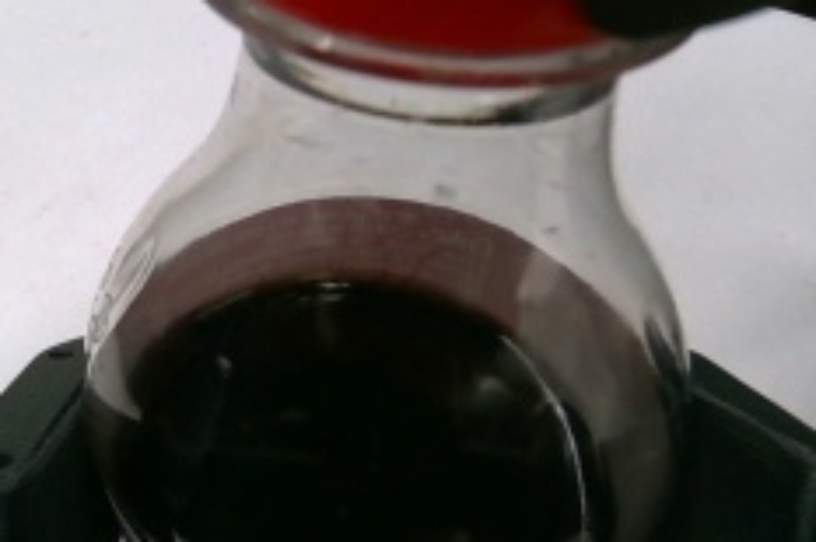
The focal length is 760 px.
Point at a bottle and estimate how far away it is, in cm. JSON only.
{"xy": [386, 351], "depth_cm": 6.5}
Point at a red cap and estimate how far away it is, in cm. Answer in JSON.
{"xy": [453, 5], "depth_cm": 4.7}
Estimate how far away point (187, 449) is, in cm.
7.1
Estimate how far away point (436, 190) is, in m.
0.06
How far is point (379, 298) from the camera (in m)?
0.07
